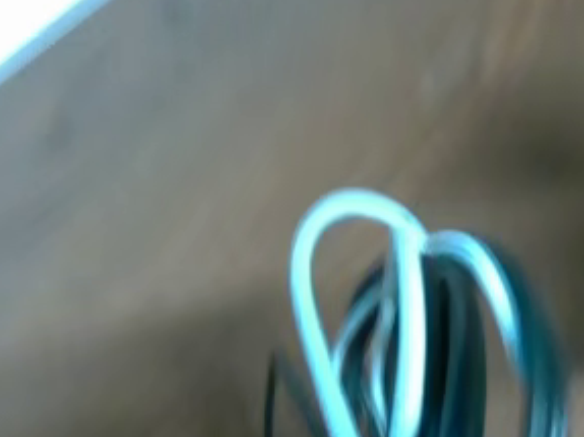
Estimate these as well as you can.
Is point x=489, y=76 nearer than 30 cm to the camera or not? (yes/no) no
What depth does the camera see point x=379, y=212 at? 38.6 cm from the camera.
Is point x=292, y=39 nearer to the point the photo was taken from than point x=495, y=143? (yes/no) no
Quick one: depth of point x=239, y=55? About 50.2 cm.
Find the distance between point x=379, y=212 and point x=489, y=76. Somewhere around 13.1 cm.
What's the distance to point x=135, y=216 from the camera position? Roughly 43.2 cm.
